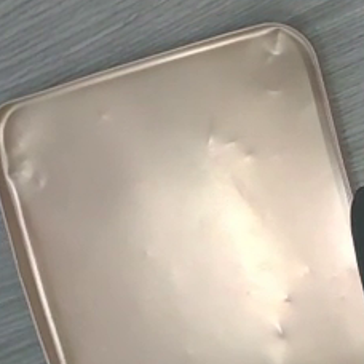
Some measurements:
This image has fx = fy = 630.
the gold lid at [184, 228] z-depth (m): 0.332
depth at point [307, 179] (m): 0.307
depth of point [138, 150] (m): 0.331
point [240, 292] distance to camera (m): 0.331
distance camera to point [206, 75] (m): 0.311
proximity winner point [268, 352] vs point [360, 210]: point [360, 210]
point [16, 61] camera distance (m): 0.342
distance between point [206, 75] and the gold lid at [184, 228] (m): 0.081
